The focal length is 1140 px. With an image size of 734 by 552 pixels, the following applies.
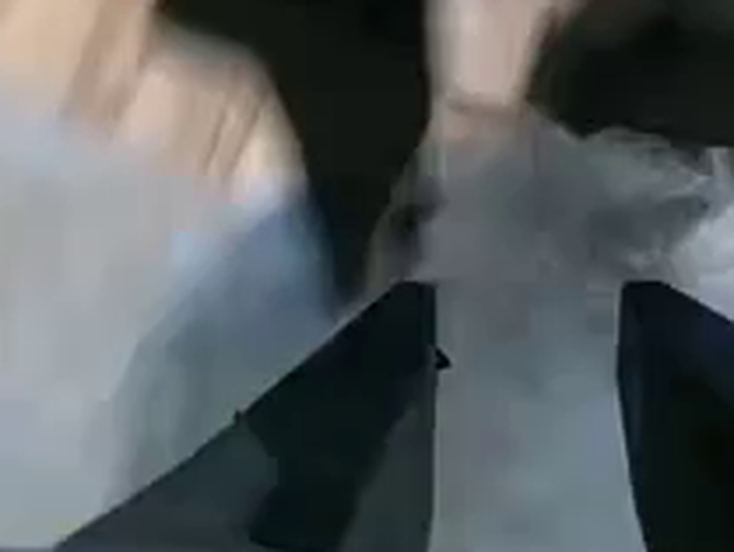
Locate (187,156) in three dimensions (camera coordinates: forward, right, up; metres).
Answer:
(0.286, -0.044, 0.030)

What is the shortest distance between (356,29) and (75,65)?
196 mm

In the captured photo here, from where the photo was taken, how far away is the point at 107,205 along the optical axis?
0.277 metres

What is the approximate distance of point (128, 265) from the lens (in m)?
0.267

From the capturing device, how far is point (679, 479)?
92mm

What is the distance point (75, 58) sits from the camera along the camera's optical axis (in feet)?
0.992

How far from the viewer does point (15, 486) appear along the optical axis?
0.239 m

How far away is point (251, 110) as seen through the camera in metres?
0.296

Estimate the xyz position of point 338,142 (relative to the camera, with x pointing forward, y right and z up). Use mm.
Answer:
(131, -3, 16)

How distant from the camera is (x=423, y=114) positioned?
5.05 inches

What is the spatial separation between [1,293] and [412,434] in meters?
0.198

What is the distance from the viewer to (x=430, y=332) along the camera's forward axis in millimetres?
95

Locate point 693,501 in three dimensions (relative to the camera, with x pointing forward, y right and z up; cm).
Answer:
(8.8, 2.5, -1.7)

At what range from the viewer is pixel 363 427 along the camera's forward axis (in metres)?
0.076
